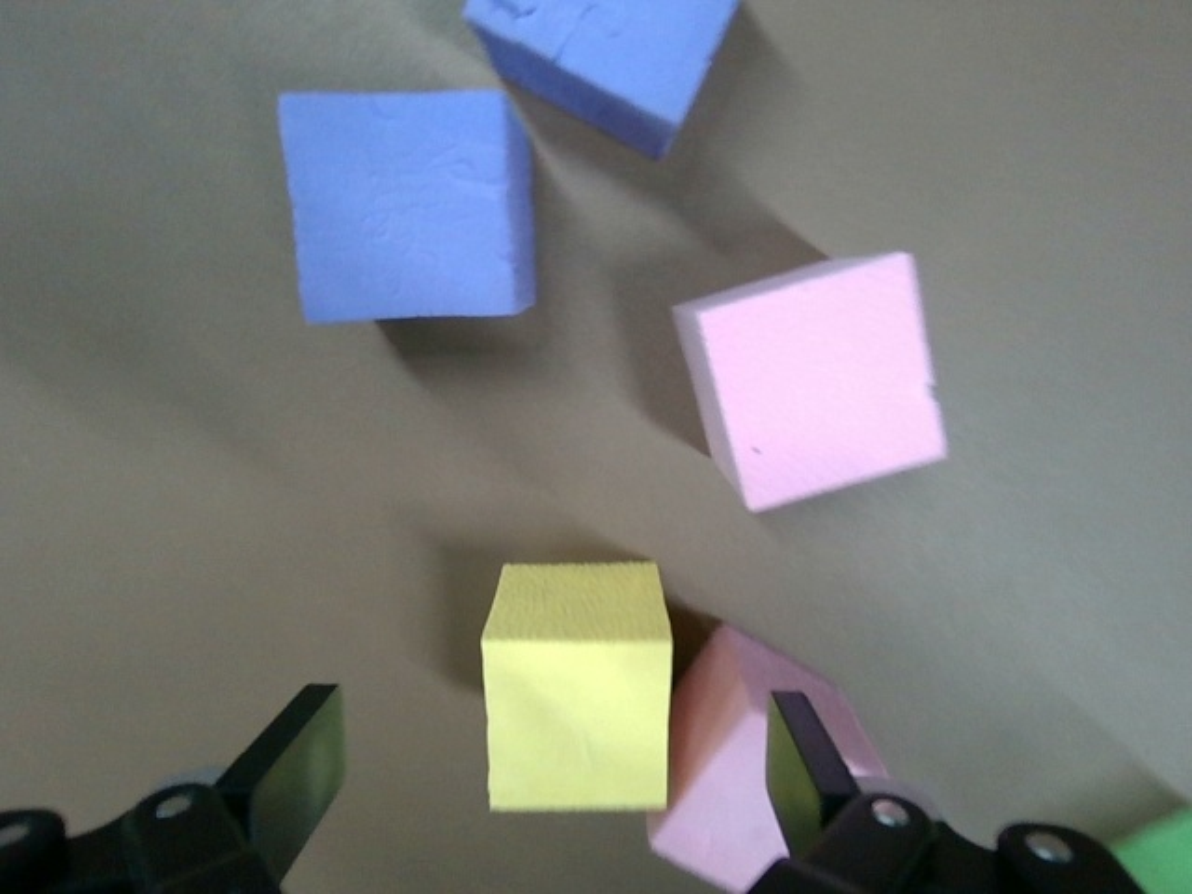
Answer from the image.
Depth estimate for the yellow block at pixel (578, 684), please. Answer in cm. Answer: 22.7 cm
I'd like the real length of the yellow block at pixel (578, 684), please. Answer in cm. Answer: 8.5 cm
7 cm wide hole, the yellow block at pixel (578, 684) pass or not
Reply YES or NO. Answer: YES
